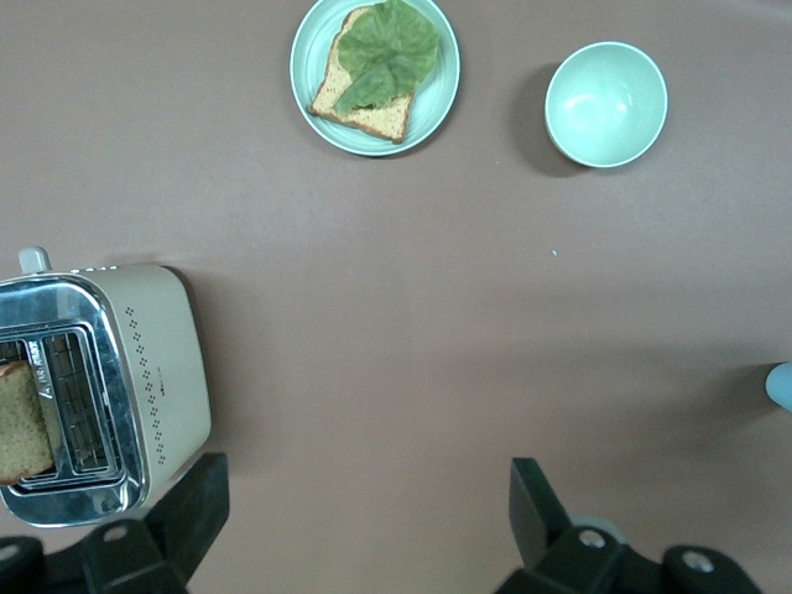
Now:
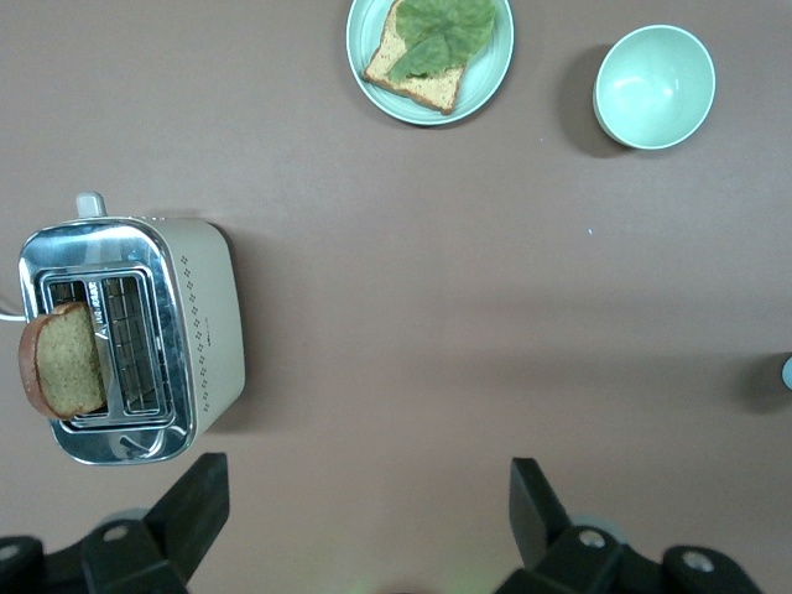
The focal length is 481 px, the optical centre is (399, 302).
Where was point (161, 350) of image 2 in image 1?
[107, 406]
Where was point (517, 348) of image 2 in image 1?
[488, 376]
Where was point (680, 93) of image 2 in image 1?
[633, 108]
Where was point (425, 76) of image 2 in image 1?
[371, 106]
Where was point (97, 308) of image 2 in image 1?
[39, 367]
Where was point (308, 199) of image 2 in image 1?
[264, 237]
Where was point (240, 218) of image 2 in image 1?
[197, 260]
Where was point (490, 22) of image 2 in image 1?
[434, 49]
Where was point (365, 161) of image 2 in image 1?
[319, 195]
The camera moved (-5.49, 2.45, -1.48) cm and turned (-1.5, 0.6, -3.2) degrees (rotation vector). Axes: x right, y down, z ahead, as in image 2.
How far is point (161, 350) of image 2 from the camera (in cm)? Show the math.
In image 1: (107, 406)
Lens distortion: small
Without the rotation = (107, 406) rotated by (1.5, -0.6, 3.2) degrees = (96, 377)
Disparity in x = 96 - 161 = -65 px
Pixels from centre = 96 - 399 = -303 px
Depth = (focal length * move right - pixels from centre * move ahead) / disparity = (481 * (-5.49) - (-303) * (-1.48)) / (-65) = (-2640.69 - 448.44) / (-65) = -3089.13 / (-65) = 47.5 cm
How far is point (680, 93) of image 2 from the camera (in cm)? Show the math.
In image 1: (633, 108)
Lens distortion: small
Without the rotation = (633, 108) rotated by (1.5, -0.6, 3.2) degrees = (640, 108)
Disparity in x = 640 - 680 = -40 px
Pixels from centre = 640 - 399 = 241 px
Depth = (focal length * move right - pixels from centre * move ahead) / disparity = (481 * (-5.49) - 241 * (-1.48)) / (-40) = (-2640.69 - (-356.68)) / (-40) = -2284.01 / (-40) = 57.1 cm
